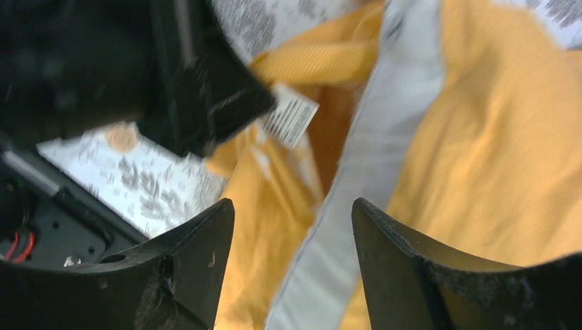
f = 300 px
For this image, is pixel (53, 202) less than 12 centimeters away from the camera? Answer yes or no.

no

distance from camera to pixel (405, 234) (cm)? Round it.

approximately 9 centimeters

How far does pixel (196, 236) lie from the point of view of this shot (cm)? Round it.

approximately 10 centimeters

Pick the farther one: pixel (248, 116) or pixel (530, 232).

pixel (248, 116)

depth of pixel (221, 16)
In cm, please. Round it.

approximately 29 centimeters

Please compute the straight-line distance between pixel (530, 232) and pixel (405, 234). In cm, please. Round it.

approximately 9 centimeters

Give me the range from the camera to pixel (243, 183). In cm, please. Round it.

approximately 25 centimeters

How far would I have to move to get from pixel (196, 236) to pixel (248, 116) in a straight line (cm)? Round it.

approximately 12 centimeters

